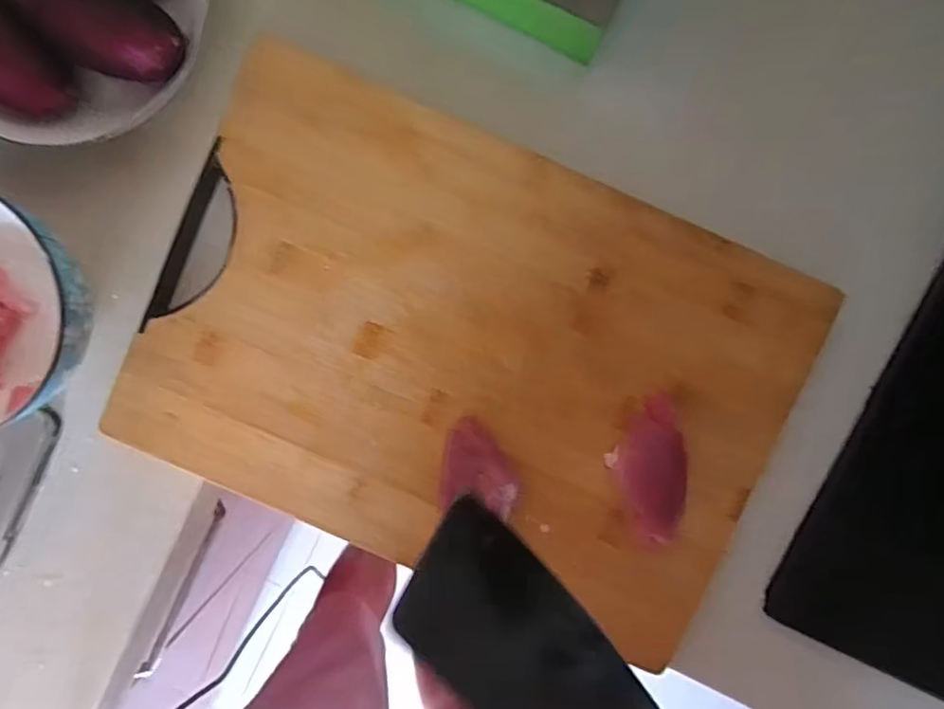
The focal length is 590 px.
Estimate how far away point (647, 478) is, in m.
0.341
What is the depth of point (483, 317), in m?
0.338
